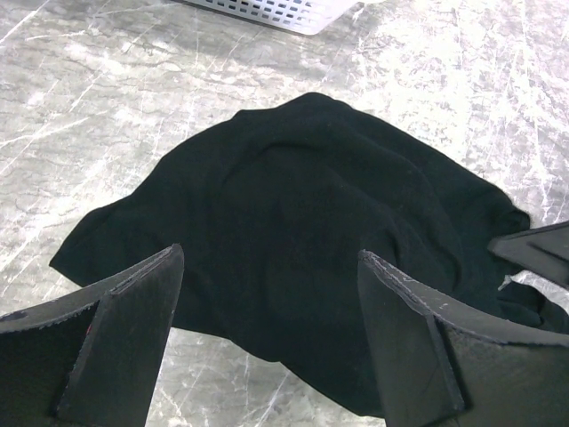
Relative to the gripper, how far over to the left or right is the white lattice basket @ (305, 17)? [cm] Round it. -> 2cm right.
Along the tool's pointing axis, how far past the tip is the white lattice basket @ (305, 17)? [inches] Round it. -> Around 10in.
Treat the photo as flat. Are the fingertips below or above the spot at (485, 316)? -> Above.
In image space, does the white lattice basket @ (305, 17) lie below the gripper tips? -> No.
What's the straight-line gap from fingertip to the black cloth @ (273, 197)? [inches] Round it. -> Around 6in.
